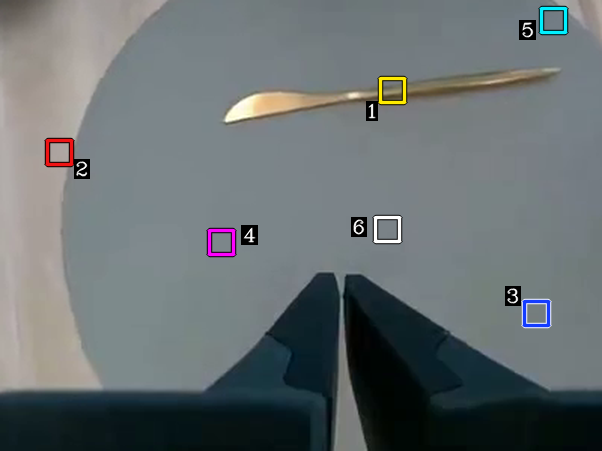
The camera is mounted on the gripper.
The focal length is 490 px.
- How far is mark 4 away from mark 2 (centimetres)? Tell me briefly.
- The Euclidean distance from mark 4 to mark 2 measures 11.2 cm.
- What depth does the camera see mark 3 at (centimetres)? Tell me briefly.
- The range from the camera to mark 3 is 29.7 cm.
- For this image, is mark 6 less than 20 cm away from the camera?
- no
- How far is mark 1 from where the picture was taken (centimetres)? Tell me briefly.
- The camera's distance to mark 1 comes out to 30.8 cm.
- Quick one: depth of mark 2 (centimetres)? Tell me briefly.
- Mark 2 appears at a camera distance of 29.0 cm.
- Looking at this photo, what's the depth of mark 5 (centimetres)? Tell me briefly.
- The camera sees mark 5 at a depth of 32.1 cm.
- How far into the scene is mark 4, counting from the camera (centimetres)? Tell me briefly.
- Mark 4 has a depth from the camera of 29.0 cm.
